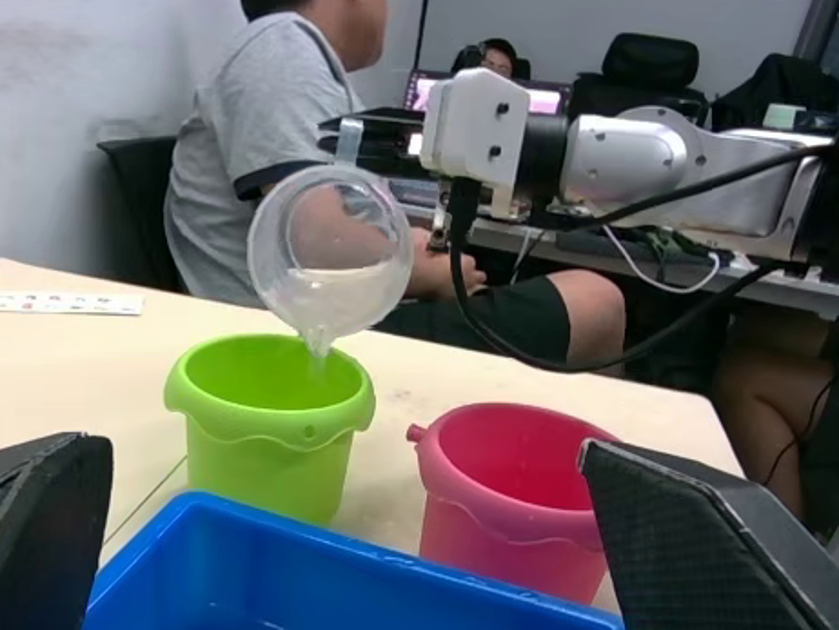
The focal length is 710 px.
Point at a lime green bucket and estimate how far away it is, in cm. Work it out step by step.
Location: (275, 414)
Edges: (166, 390), (351, 444)
Apparent span = √((351 − 166)² + (444 − 390)²) = 193 px
Physical span ≈ 10.4 cm
Distance from the camera = focal length × physical span ÷ apparent span = 710 × 10.4 ÷ 193 = 38.3 cm
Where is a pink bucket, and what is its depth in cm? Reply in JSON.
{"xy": [509, 516], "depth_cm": 31.3}
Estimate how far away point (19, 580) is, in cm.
6.8
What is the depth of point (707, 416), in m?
0.632
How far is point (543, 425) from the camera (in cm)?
38.8
